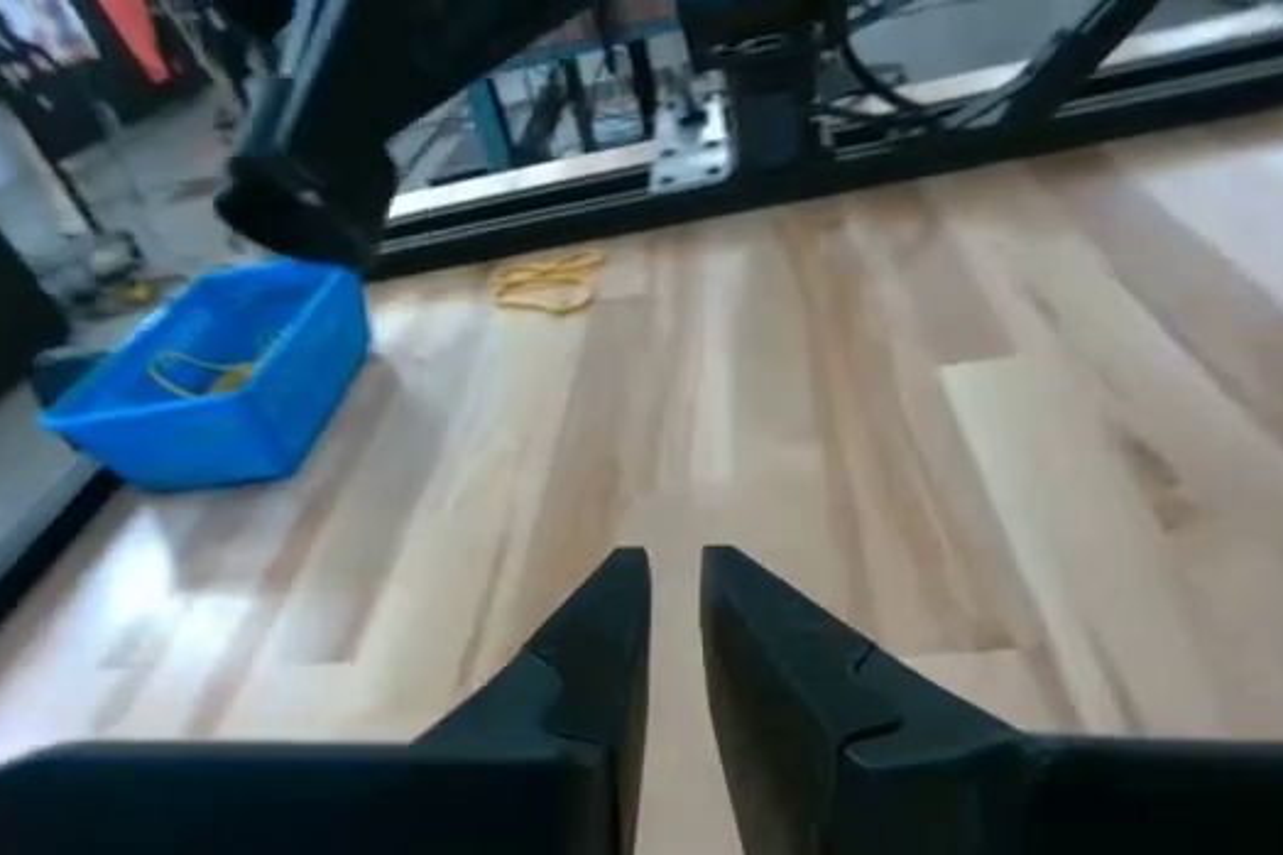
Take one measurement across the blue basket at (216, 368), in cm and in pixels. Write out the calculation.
Real span ≈ 16.1 cm
Opposite edges: (121, 477), (360, 275)
Span in pixels = sqrt((360 - 121)^2 + (477 - 275)^2) = 313 px
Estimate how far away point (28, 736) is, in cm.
28.8
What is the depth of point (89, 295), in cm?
353.2
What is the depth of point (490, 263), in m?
0.536
